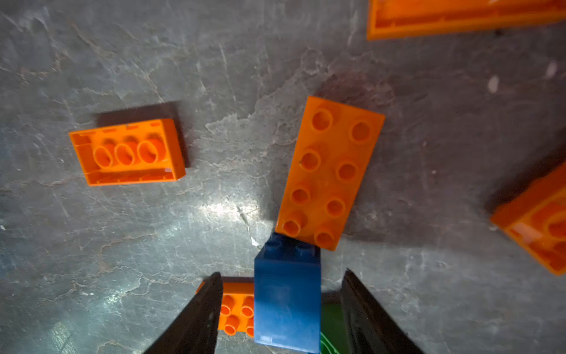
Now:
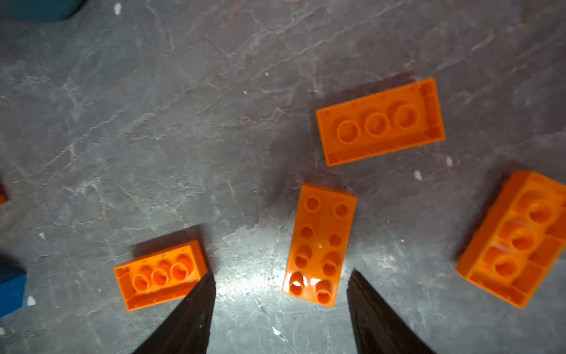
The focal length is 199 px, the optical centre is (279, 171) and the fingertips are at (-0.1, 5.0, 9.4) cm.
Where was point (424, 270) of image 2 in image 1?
[447, 213]
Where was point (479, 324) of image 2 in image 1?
[485, 281]
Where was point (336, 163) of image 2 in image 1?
[386, 30]
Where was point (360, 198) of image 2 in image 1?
[397, 105]
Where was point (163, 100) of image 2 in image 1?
out of view
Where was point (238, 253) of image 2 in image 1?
[223, 148]
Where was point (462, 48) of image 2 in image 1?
out of view
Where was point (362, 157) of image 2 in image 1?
[431, 25]
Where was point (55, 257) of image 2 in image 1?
[7, 112]
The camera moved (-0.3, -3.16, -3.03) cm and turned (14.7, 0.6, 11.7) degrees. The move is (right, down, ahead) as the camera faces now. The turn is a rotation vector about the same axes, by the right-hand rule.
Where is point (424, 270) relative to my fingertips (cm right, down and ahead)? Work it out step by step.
Match in image 1: (447, 213)
Lens distortion: small
With the camera's turn undone = (447, 213) rotated by (-14.7, -0.6, -11.7) degrees = (465, 231)
Parallax in x = 465 - 424 = 41 px
Pixels from centre = 465 - 279 = 186 px
Depth = (focal length × move right - pixels from centre × move ahead) / parallax = (199 × (-0.3) - 186 × (-3.03)) / 41 = (-59.7 - (-563.58)) / 41 = 503.88 / 41 = 12.3 cm
Right of the camera ≈ 9.0 cm
Down from the camera ≈ 5.8 cm
From the fingertips = (right, down, depth) - fingertips = (9.0, 5.8, 12.3) - (-0.1, 5.0, 9.4) = (9.1, 0.8, 2.9) cm
Is that point where the fingertips would close? no
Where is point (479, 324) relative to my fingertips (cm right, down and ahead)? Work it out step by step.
Match in image 1: (485, 281)
Lens distortion: small
With the camera's turn undone = (485, 281) rotated by (-14.7, -0.6, -11.7) degrees = (541, 302)
Parallax in x = 541 - 479 = 62 px
Pixels from centre = 541 - 279 = 262 px
Depth = (focal length × move right - pixels from centre × move ahead) / parallax = (199 × (-0.3) - 262 × (-3.03)) / 62 = (-59.7 - (-793.86)) / 62 = 734.16 / 62 = 11.8 cm
Right of the camera ≈ 11.9 cm
Down from the camera ≈ 8.5 cm
From the fingertips = (right, down, depth) - fingertips = (11.9, 8.5, 11.8) - (-0.1, 5.0, 9.4) = (12.0, 3.5, 2.4) cm
Is that point where the fingertips would close? no
